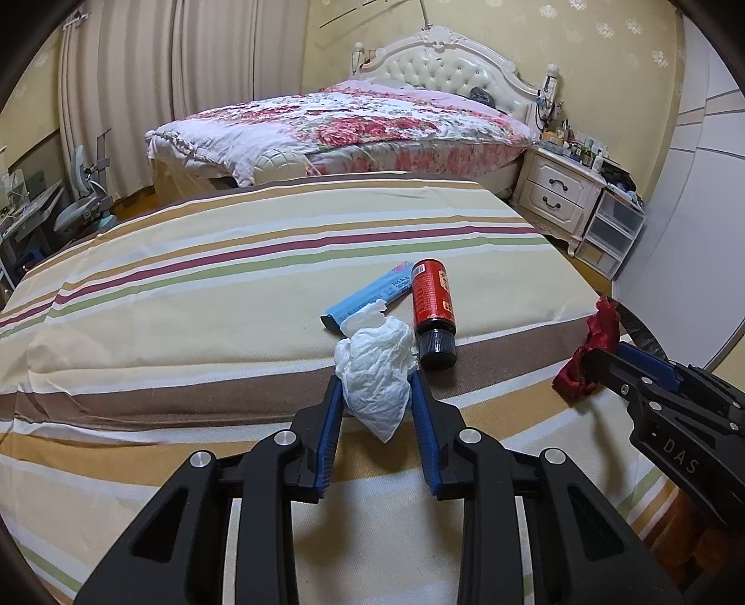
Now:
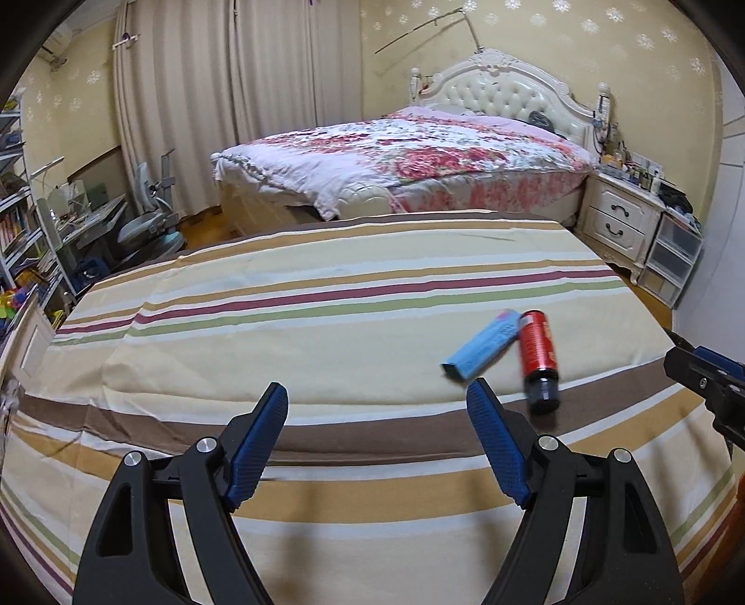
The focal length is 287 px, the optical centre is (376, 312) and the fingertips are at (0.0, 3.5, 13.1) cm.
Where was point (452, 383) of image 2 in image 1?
[332, 336]
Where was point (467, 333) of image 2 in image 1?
[356, 285]
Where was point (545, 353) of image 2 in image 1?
[439, 302]
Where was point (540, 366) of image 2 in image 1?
[431, 315]
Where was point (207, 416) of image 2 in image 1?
[107, 385]
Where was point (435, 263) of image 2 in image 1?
[334, 219]
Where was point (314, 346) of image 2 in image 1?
[201, 307]
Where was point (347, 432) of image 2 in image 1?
[222, 390]
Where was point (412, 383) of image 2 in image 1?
[291, 338]
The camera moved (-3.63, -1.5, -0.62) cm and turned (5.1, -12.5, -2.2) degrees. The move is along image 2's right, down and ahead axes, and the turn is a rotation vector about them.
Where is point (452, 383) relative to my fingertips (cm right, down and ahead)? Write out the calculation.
In image 1: (332, 336)
Lens distortion: small
With the camera's turn undone = (332, 336) rotated by (-5.1, 12.5, 2.2) degrees = (393, 361)
Disparity in x = 393 − 452 = -59 px
Pixels from centre = 393 − 376 = 17 px
Depth = (focal length × move right − pixels from centre × move ahead) ÷ disparity = (287 × (-3.63) − 17 × (-0.62)) ÷ (-59) = (-1041.81 − (-10.54)) ÷ (-59) = -1031.27 ÷ (-59) = 17.5 cm
Right of the camera ≈ 4.9 cm
Down from the camera ≈ 4.5 cm
Offset = (right, down, depth) − fingertips = (4.9, 4.5, 17.5) − (0.0, 3.5, 13.1) = (4.9, 1.0, 4.4) cm
Between the fingers? no
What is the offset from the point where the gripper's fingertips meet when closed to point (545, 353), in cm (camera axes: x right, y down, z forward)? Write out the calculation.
In image 1: (439, 302)
Lens distortion: too large to triangulate
Depth ≈ 15.1 cm
Right of the camera ≈ 10.3 cm
Down from the camera ≈ 2.5 cm
Offset = (right, down, depth) − fingertips = (10.3, 2.5, 15.1) − (0.0, 3.5, 13.1) = (10.3, -1.0, 2.0) cm
Between the fingers? no
